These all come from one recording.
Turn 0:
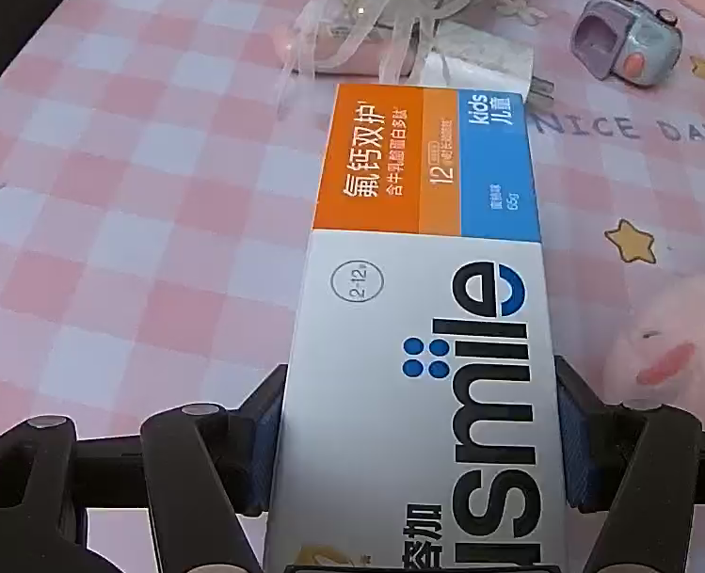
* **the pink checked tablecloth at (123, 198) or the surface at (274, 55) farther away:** surface at (274, 55)
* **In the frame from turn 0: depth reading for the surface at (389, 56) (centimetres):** 31.8
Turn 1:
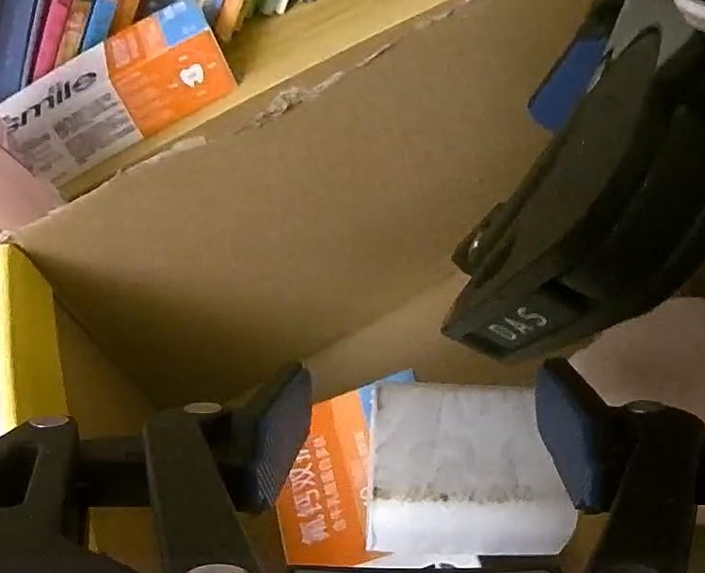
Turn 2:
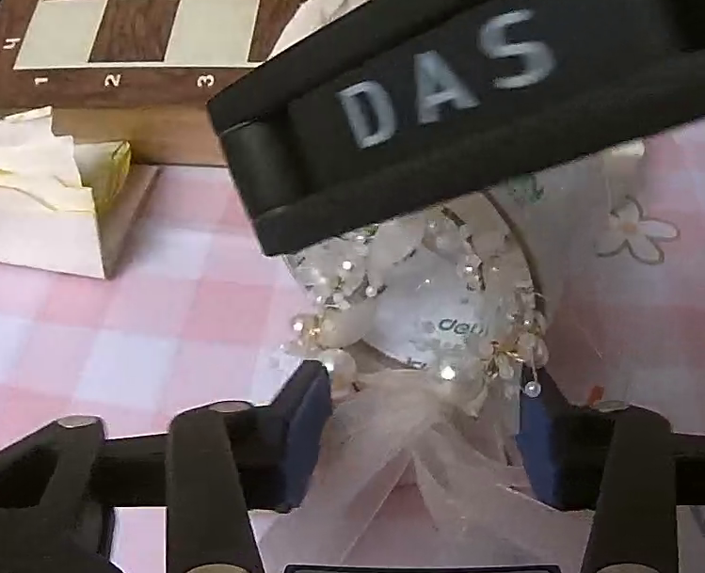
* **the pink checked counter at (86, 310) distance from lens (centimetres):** 22.1
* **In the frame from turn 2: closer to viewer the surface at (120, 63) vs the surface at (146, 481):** surface at (146, 481)
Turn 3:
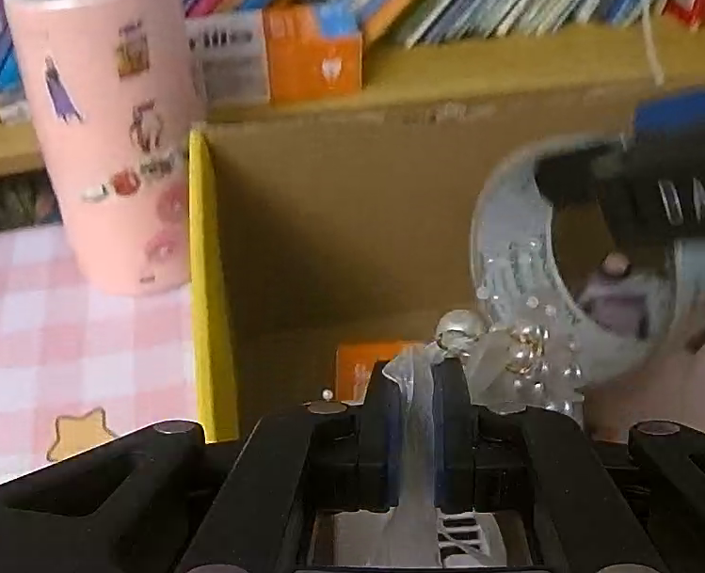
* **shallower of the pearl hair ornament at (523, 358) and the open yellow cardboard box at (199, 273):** pearl hair ornament
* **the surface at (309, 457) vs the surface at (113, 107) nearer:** surface at (309, 457)
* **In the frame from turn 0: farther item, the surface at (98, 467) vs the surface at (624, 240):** surface at (624, 240)
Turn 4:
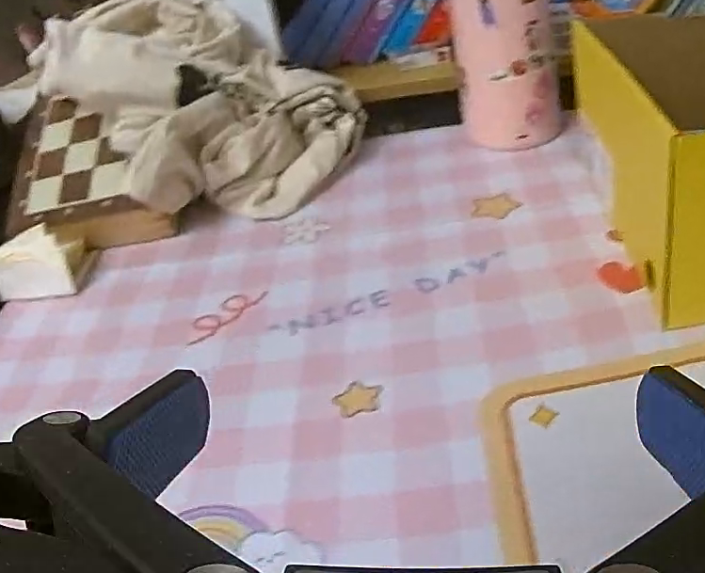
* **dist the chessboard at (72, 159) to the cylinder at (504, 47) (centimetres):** 37.1
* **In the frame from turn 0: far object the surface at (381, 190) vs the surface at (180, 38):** surface at (180, 38)
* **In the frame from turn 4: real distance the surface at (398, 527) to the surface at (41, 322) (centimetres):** 32.7
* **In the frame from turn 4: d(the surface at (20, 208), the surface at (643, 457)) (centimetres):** 50.3
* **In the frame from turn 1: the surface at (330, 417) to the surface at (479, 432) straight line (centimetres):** 5.8
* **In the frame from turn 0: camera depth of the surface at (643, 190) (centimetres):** 32.3
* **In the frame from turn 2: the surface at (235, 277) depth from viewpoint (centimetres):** 23.2
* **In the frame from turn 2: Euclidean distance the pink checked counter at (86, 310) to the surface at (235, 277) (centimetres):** 5.2
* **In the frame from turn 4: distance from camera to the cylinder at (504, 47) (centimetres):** 51.8
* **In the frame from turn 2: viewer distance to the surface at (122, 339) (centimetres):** 21.3
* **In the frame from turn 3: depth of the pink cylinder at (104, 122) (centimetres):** 28.9
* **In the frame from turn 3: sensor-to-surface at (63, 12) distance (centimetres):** 25.3
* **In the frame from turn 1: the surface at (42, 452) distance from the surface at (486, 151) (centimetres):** 19.3
